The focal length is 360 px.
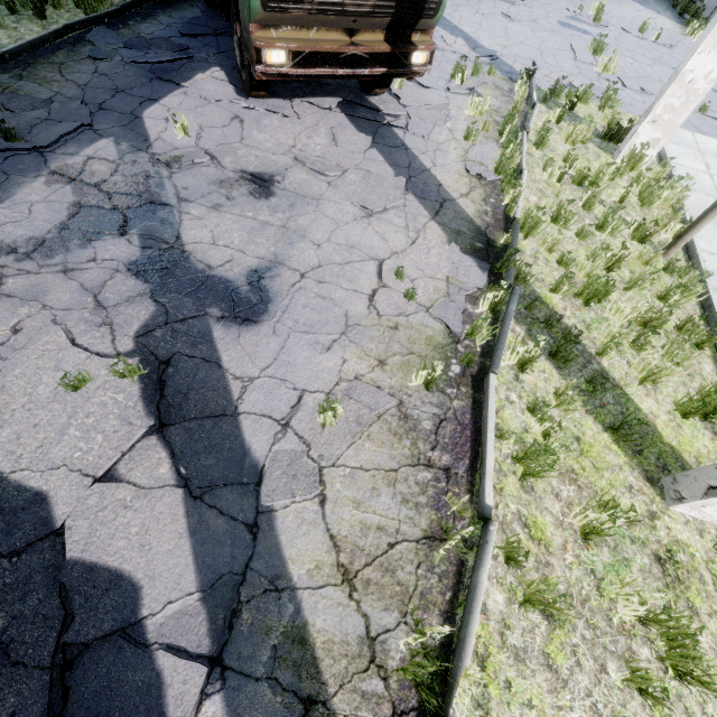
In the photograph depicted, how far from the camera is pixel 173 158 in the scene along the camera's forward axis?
5.35 meters

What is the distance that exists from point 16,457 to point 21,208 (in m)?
3.34

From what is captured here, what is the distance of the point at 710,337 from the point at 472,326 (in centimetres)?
316

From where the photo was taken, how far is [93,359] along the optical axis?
3.45 m

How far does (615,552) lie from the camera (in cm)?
323

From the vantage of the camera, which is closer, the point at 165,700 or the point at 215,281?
the point at 165,700

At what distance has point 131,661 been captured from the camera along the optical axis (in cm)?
240

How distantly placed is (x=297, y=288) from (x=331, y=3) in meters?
3.89

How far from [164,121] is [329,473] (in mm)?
6285

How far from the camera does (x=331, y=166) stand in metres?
5.77

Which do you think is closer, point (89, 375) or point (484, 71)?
point (89, 375)

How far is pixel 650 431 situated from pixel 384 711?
376 centimetres

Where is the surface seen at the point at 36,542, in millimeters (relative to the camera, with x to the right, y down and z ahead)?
(-2429, 1390, 2703)

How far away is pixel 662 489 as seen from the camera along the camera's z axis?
3623 millimetres

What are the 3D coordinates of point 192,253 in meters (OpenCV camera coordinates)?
(-2.06, -1.30, 4.43)

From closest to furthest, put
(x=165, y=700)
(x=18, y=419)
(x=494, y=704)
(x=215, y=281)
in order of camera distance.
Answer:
(x=165, y=700), (x=494, y=704), (x=18, y=419), (x=215, y=281)

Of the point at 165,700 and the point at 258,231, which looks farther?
the point at 258,231

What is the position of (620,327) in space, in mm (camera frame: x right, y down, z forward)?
(3187, -375, 4367)

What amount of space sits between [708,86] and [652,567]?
25.6ft

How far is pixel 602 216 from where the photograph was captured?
568 centimetres

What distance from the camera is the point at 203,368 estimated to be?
3.64 m

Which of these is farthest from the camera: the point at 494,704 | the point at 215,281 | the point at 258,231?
the point at 258,231

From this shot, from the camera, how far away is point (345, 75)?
5648 millimetres
